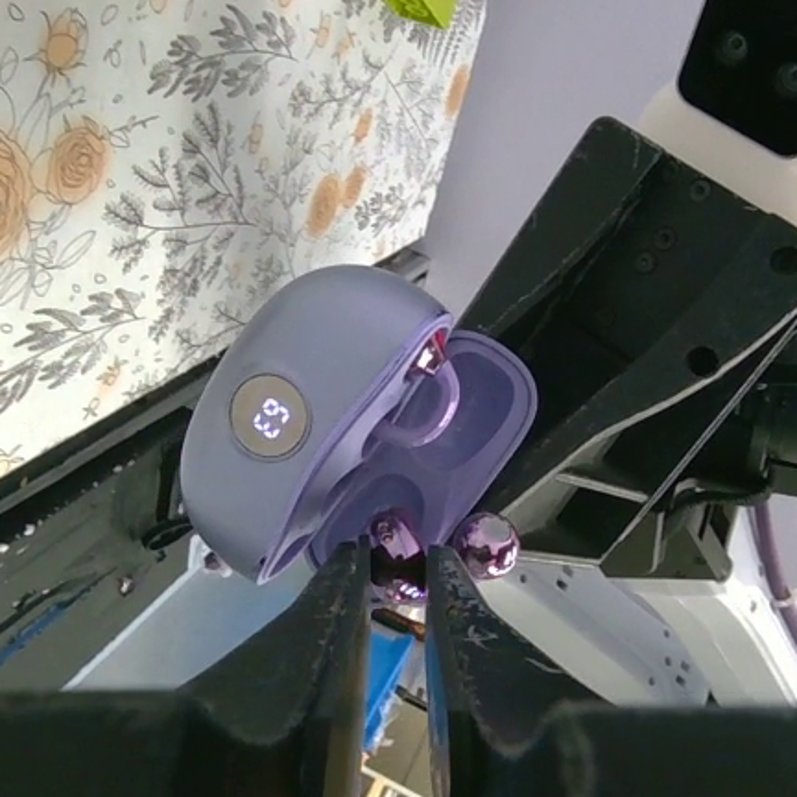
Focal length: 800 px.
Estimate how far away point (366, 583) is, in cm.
11.8
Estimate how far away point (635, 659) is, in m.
0.464
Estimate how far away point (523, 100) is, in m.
0.650
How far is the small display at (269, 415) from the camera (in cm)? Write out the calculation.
Actual span ≈ 1.5 cm
Edges: (269, 375), (269, 458)
Span in the image = 458 - 375 = 83 px
Depth = focal length × actual span / span in the image = 800 × 1.5 / 83 = 14.5 cm
